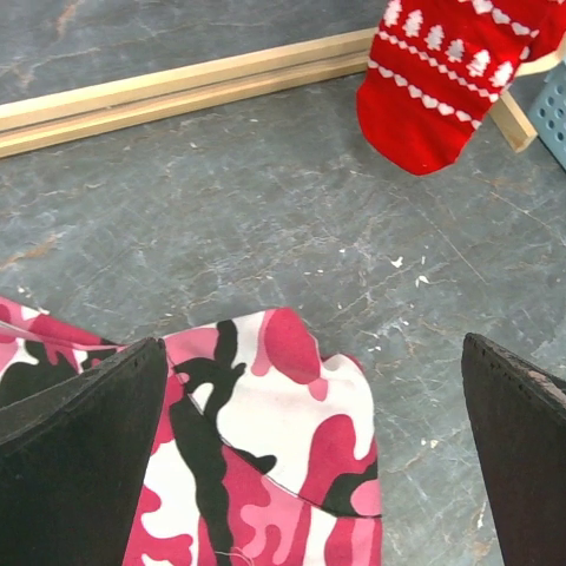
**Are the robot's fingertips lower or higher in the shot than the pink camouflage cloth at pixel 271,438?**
Higher.

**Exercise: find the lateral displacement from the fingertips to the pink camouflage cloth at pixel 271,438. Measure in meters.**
0.027 meters to the left.

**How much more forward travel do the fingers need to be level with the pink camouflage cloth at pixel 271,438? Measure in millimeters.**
48 millimeters.

